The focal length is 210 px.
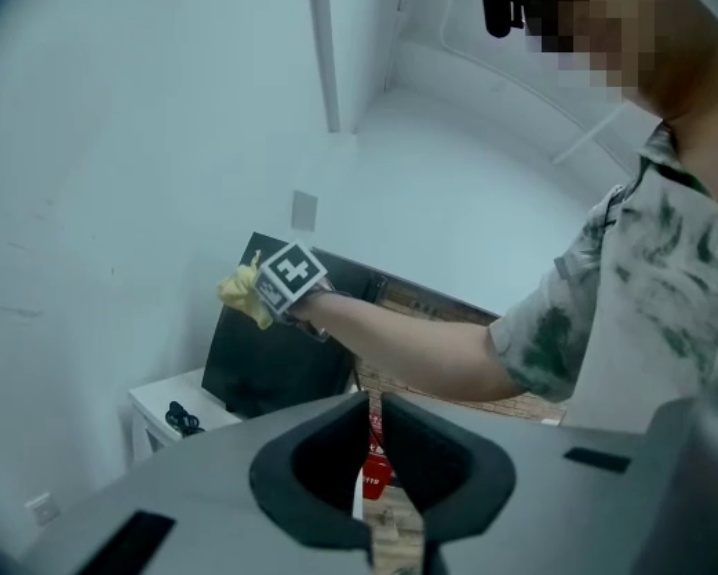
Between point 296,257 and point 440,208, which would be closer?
point 296,257

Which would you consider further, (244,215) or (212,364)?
(244,215)

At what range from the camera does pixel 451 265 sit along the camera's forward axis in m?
1.262

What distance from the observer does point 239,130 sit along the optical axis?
1.794 feet

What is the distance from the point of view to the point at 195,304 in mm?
646

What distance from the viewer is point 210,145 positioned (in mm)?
474

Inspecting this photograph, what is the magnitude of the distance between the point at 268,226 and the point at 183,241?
0.499 metres

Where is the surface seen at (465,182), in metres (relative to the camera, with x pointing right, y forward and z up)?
(0.791, 1.345, 0.796)

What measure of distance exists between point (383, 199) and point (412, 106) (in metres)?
1.056

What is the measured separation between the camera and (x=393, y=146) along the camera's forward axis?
138.7 centimetres

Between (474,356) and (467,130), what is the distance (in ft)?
6.742

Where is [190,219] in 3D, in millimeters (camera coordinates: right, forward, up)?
(-519, 532, 203)

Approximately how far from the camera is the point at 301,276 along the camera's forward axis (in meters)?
0.281

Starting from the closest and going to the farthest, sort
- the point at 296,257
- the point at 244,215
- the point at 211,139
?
1. the point at 296,257
2. the point at 211,139
3. the point at 244,215

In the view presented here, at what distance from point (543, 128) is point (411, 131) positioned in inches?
51.66

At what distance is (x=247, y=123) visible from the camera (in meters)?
0.563

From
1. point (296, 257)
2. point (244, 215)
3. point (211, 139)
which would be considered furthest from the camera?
point (244, 215)

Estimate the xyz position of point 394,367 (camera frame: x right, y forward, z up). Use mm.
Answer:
(47, 263, -107)

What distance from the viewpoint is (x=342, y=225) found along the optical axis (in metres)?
1.297

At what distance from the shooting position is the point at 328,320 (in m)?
0.294

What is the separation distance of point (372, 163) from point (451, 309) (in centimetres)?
119.3

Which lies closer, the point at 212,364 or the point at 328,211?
the point at 212,364

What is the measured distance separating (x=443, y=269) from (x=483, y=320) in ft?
1.674
